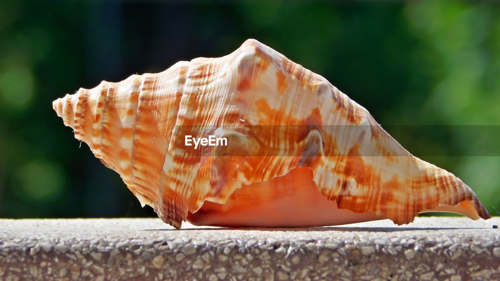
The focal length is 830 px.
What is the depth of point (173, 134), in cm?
25.7
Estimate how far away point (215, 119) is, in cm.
25.4
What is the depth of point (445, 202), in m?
0.253
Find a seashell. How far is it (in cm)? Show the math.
Position in the image: (263, 147)
Opposite edges: (53, 105), (488, 213)
Apparent size = √((488 − 53)² + (213 − 105)²) = 448 px
Real size ≈ 13.8 cm
Distance from the camera = focal length × real size ÷ apparent size = 830 × 13.8 ÷ 448 = 25.6 cm
